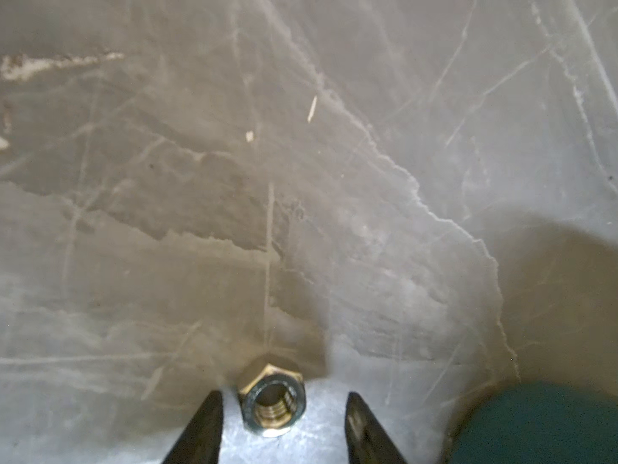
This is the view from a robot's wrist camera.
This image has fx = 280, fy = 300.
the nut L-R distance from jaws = 0.003 m left
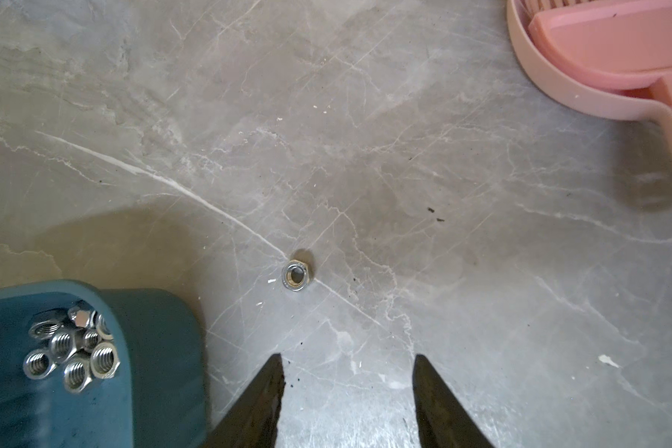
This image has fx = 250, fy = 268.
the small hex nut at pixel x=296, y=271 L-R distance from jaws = 0.032 m left
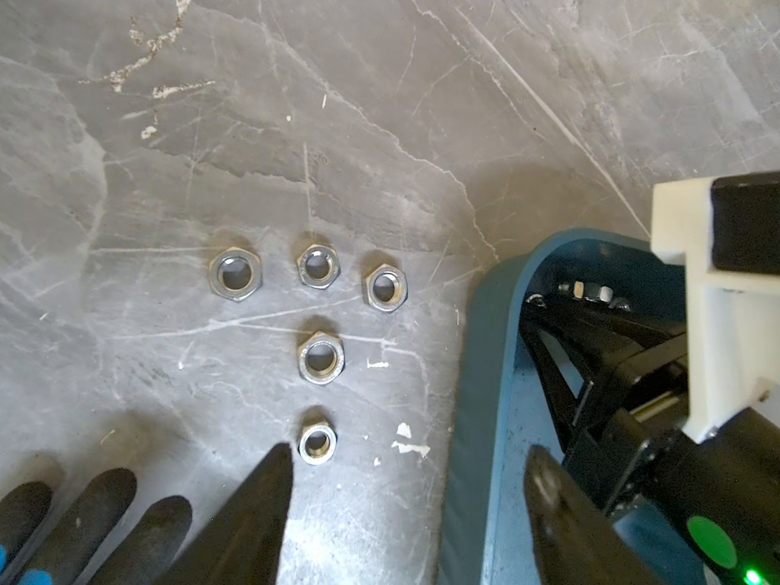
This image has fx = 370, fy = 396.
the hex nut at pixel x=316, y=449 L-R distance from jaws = 0.045 m left
